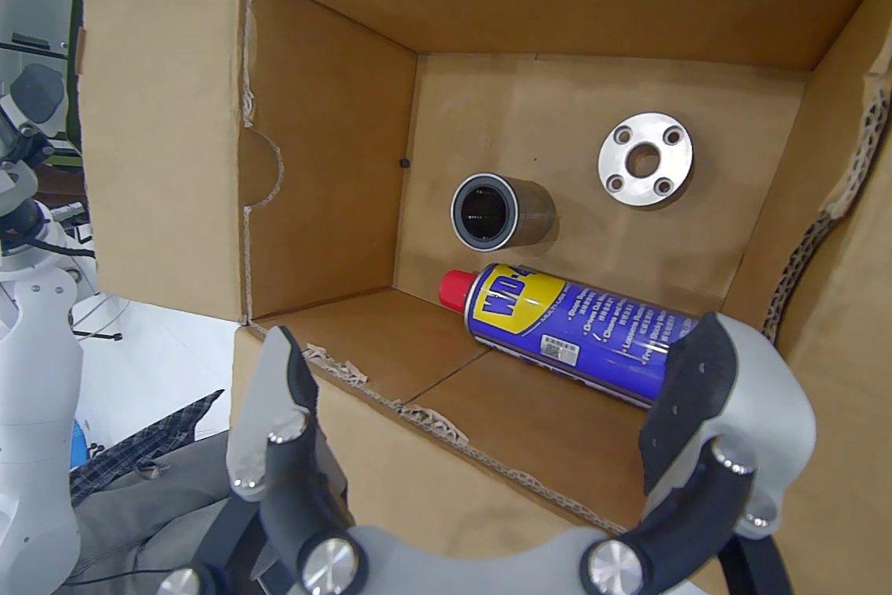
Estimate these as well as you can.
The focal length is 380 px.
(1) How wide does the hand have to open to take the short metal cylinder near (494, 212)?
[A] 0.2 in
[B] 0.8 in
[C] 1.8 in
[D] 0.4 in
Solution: [C] 1.8 in
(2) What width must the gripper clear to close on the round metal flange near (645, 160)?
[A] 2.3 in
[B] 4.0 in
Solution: [A] 2.3 in
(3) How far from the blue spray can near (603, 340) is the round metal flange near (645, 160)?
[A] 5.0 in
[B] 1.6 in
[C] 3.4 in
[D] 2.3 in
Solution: [A] 5.0 in
